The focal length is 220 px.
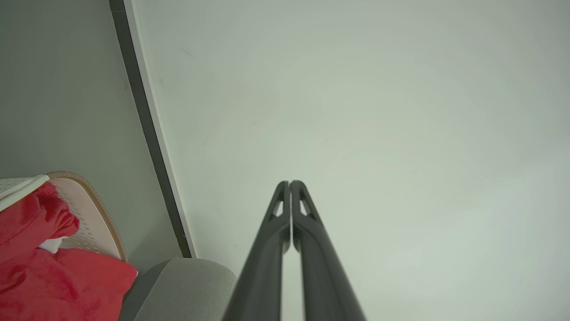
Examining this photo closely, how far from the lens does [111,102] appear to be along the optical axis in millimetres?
580

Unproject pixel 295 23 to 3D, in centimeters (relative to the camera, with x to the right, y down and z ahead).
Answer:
(2.5, -39.0, 56.5)

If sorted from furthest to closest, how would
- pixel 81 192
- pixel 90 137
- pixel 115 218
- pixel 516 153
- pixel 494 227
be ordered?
pixel 494 227 → pixel 516 153 → pixel 115 218 → pixel 90 137 → pixel 81 192

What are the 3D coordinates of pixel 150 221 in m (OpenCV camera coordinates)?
(-0.480, 0.180, 0.758)

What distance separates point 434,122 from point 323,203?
454 mm

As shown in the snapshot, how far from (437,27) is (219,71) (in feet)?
1.991

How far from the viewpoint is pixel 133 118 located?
26.14 inches

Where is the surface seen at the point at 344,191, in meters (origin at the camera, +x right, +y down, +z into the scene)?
(0.215, 0.078, 0.802)

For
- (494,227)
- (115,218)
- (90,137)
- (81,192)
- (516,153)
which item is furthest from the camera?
(494,227)

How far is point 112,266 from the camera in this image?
0.423 metres

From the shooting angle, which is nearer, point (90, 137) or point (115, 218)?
point (90, 137)

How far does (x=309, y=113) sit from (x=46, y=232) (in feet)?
2.058

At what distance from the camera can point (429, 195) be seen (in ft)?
2.598

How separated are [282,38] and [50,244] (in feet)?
2.160

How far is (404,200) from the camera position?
2.650 ft

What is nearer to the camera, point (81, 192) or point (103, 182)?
point (81, 192)

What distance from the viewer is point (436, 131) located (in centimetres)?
68.0

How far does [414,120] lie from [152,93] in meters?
0.811

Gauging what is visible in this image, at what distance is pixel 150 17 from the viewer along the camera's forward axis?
1.853 feet

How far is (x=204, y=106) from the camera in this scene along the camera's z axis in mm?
674

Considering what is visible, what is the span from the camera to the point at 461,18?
0.540 m

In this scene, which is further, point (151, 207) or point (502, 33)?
point (151, 207)

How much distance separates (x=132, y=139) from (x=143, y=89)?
0.157 metres
